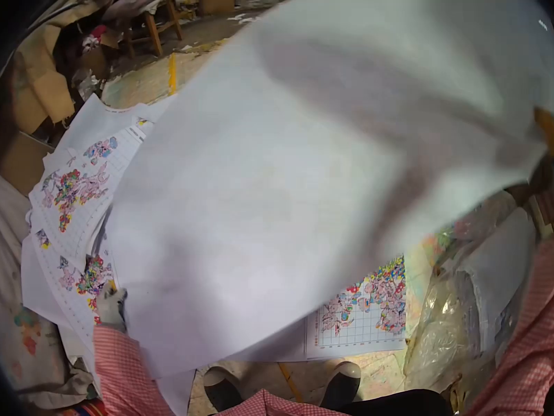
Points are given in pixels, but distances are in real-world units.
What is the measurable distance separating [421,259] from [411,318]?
19.3 centimetres

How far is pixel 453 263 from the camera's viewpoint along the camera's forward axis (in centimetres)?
49.0

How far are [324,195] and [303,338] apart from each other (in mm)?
375

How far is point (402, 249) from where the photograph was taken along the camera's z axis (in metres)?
0.424

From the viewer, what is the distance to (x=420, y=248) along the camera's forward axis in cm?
57.0

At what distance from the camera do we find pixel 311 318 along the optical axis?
1.636 feet

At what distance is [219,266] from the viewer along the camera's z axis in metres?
0.431

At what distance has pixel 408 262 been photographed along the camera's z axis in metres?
0.567

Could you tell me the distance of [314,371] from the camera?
1.455 feet

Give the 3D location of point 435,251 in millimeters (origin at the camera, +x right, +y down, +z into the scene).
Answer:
(546, 147, 576)

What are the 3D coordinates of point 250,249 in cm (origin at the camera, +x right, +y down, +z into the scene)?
(-5.3, 8.2, 41.9)

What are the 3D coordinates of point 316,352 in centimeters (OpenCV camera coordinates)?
(9.8, 37.8, 46.0)

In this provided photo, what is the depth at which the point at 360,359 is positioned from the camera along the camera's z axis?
17.85 inches

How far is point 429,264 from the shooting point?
55.7 centimetres
